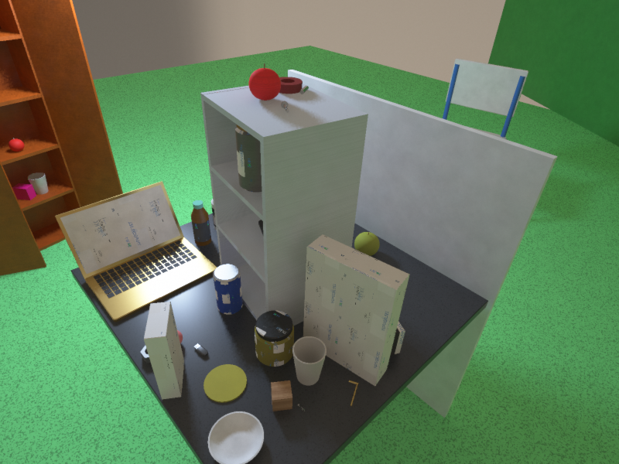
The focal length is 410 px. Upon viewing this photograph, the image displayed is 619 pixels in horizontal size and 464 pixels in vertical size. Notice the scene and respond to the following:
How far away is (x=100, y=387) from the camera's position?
153.9cm

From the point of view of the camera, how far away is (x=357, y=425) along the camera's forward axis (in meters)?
0.828

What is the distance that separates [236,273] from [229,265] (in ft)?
0.117

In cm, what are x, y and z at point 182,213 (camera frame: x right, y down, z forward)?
(-78.8, -11.7, 251.9)

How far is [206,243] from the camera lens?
1288mm

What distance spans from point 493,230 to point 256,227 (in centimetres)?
61.7

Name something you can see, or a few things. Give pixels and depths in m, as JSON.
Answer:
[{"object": "bowl", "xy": [236, 438], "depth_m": 0.793}, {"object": "jar", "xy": [274, 338], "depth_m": 0.877}, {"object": "block", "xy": [282, 395], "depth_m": 0.831}, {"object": "bottle", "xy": [200, 224], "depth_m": 1.240}]

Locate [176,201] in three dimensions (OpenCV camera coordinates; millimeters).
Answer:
(-861, -197, 2625)

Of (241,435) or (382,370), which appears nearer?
(241,435)

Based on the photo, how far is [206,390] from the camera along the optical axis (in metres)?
0.874

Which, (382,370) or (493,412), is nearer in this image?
(382,370)

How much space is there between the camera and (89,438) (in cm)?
138.1

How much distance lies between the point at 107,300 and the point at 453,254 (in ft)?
3.152

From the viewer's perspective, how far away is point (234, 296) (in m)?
1.022

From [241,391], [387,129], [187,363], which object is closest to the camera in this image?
[241,391]

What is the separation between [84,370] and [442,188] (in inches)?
58.66

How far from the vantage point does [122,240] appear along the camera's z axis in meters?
1.188

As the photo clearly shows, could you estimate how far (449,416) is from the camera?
1.496 m
